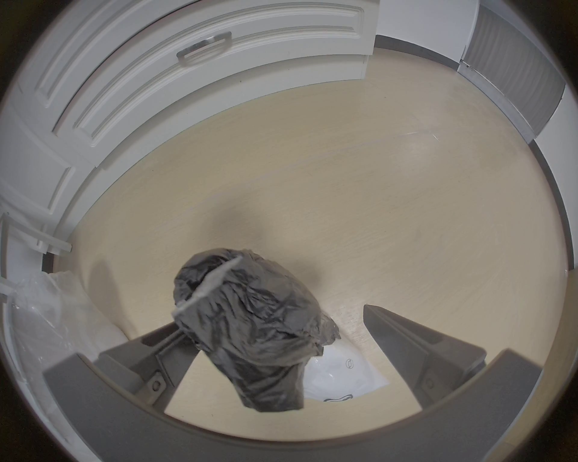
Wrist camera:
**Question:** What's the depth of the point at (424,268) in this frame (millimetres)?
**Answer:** 162

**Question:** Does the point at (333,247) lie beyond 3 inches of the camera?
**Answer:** yes

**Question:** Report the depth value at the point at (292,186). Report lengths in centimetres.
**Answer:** 22

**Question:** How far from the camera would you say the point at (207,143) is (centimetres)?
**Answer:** 28

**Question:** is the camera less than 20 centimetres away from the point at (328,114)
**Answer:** no

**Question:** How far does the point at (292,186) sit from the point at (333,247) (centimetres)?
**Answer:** 10

